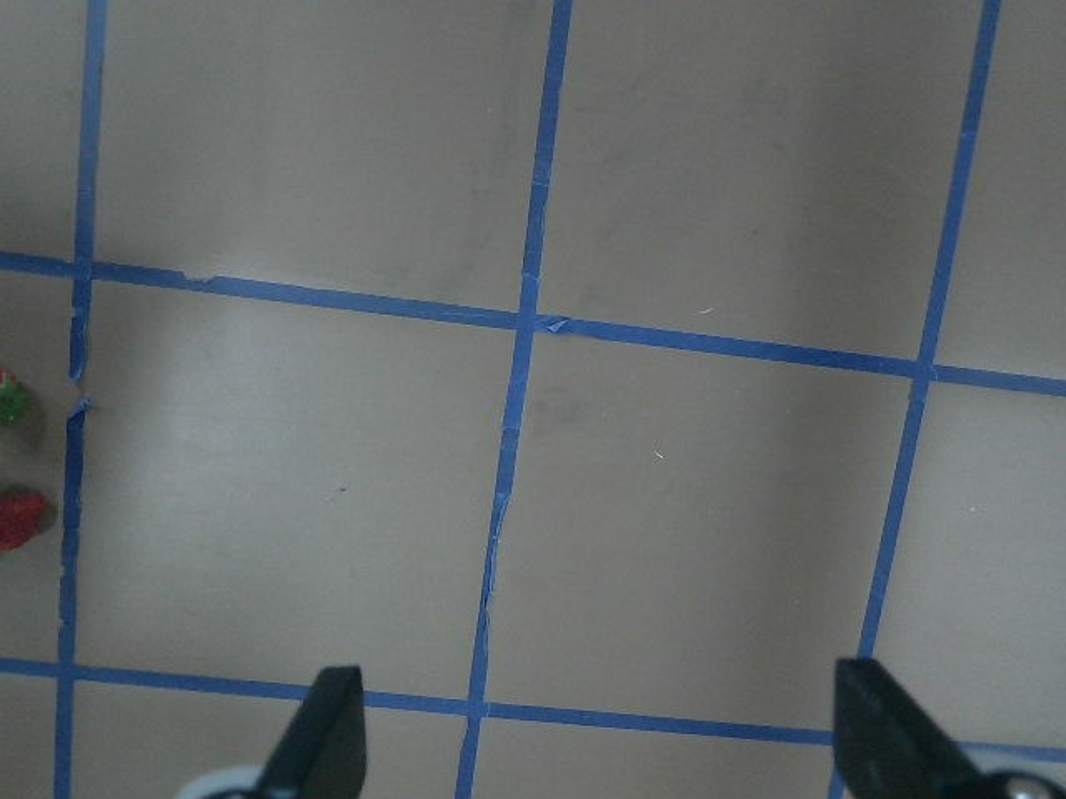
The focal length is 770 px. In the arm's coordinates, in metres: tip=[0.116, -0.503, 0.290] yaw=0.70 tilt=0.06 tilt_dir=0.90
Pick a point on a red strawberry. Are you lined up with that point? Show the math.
Red strawberry: at (24, 508)
Spot straight below the gripper: (530, 455)
Offset right in the picture ~ -0.282 m
Offset up in the picture ~ -0.019 m
Picture right, in the arm's axes = (cos(yaw), sin(yaw)) = (cos(0.70), sin(0.70)) = (0.765, 0.644)
Picture up, in the arm's axes = (-sin(yaw), cos(yaw)) = (-0.644, 0.765)
Move = offset right * picture right + offset up * picture up = -0.282 * (0.765, 0.644) + (-0.019) * (-0.644, 0.765) = (-0.203, -0.196) m
Target = tip + move = (0.116, -0.503) + (-0.203, -0.196) = (-0.087, -0.699) m
Distance to move = sqrt((-0.203)**2 + (-0.196)**2) = 0.282 m
Lined up (within 0.02 m)? 0.282 >= 0.02, so no
